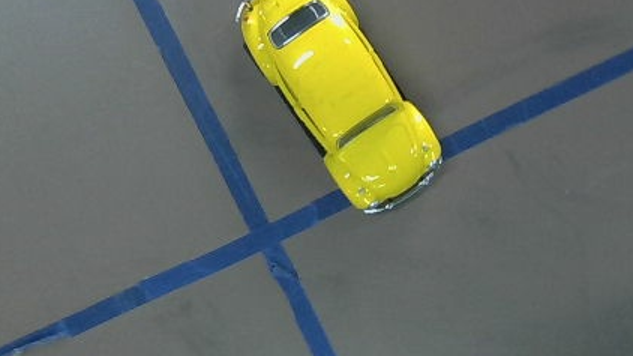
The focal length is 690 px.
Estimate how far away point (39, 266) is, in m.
0.321
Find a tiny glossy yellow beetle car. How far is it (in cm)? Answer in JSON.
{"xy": [339, 102], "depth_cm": 28.3}
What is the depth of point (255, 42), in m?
0.296
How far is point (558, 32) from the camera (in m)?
0.318
